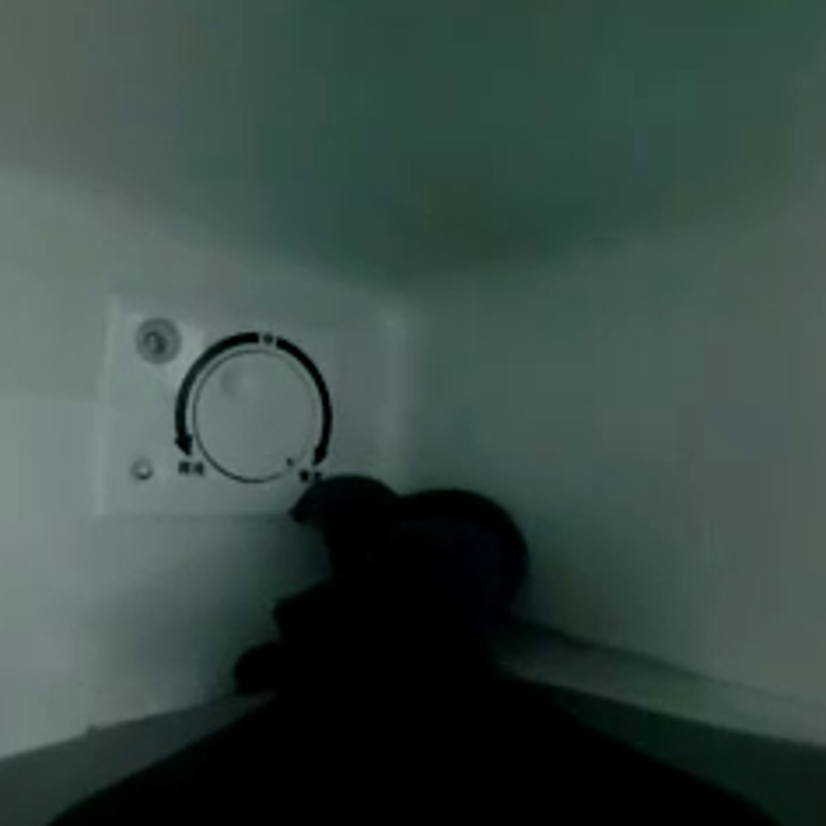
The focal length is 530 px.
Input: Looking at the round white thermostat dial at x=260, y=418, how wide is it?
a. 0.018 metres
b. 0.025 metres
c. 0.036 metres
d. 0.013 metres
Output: c
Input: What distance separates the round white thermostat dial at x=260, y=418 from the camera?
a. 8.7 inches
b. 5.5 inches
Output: b
